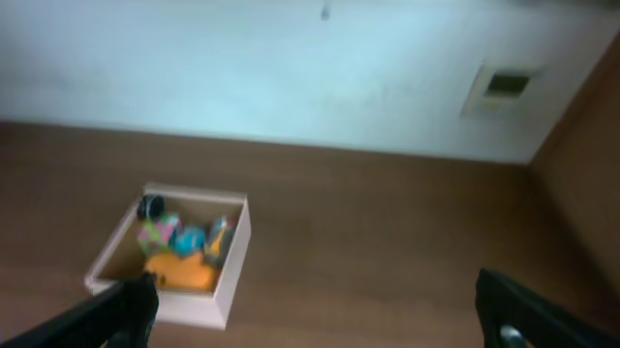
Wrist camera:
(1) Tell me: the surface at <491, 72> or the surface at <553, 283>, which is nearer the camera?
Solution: surface at <553, 283>
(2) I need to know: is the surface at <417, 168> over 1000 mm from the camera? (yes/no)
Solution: no
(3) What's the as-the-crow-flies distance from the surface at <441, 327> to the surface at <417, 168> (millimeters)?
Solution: 399
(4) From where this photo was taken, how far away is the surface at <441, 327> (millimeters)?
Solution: 514
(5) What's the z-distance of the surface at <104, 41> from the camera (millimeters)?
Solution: 703
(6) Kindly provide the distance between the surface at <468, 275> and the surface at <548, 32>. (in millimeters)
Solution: 510
